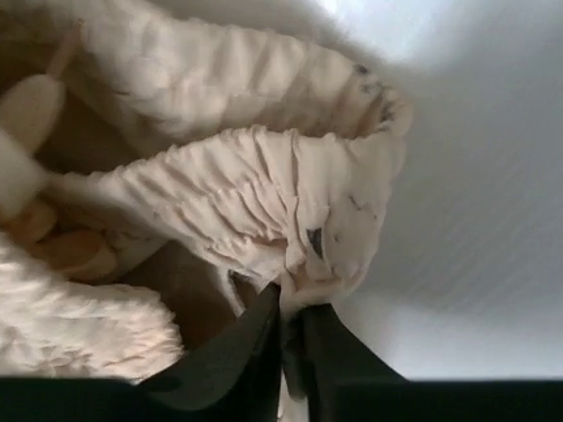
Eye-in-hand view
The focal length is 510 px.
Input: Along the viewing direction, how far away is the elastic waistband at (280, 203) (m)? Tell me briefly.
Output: Close to 0.115 meters.
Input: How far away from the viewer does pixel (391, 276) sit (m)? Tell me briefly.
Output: Close to 0.138 meters.
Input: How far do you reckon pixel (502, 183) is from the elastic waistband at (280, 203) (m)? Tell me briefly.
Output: Around 0.049 meters.
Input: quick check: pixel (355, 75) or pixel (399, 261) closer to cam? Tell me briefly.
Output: Pixel (355, 75), I think.
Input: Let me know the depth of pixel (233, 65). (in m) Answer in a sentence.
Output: That's 0.105 meters.
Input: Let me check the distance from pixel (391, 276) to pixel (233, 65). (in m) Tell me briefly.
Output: Approximately 0.070 meters.
